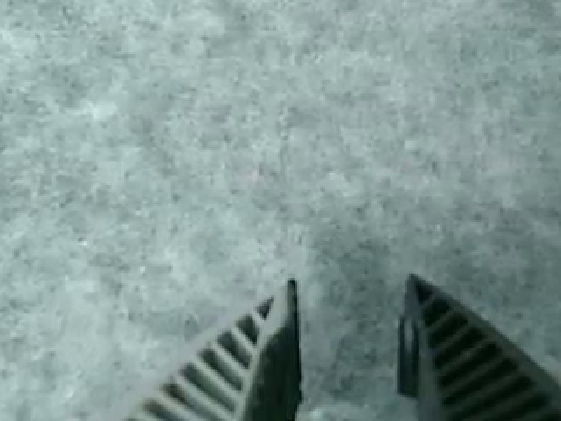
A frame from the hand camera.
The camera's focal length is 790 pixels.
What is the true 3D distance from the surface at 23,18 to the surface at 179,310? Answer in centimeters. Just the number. 7
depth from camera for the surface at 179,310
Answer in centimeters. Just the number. 16
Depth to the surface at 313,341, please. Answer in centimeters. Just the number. 15
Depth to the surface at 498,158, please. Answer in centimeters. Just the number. 15
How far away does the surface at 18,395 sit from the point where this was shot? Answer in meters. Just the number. 0.16
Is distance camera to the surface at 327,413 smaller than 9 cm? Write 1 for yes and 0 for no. 0
